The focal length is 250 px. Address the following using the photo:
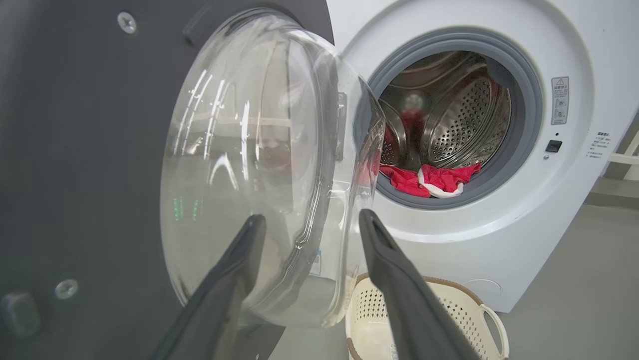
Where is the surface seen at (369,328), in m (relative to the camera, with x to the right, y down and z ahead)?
(0.118, 0.357, 0.555)

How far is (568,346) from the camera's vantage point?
507mm

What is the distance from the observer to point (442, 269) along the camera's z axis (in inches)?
21.33

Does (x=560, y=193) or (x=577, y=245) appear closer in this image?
(x=560, y=193)

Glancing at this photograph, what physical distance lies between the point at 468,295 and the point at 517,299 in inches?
6.29

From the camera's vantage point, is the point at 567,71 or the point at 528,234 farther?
the point at 528,234

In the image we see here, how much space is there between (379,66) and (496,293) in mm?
564

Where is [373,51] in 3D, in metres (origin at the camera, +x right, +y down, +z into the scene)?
(0.086, -0.188, 0.380)

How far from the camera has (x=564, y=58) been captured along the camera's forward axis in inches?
13.37

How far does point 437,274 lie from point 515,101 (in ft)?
1.261

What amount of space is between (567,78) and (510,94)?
0.078 m

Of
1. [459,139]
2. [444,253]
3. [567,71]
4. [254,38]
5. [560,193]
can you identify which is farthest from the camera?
[459,139]

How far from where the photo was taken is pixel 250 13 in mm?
135

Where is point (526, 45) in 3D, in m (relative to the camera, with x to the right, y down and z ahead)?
(0.305, -0.185, 0.343)

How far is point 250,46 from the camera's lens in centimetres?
13.5

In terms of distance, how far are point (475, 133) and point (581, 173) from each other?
301 mm

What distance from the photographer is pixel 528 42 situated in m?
0.341

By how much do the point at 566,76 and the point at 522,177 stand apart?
177mm

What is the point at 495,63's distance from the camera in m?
0.377

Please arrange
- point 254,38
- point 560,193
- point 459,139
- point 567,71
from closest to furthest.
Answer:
point 254,38 < point 567,71 < point 560,193 < point 459,139

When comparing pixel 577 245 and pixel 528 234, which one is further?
pixel 577 245

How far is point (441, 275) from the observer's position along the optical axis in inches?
21.63

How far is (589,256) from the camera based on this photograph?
73.7 centimetres
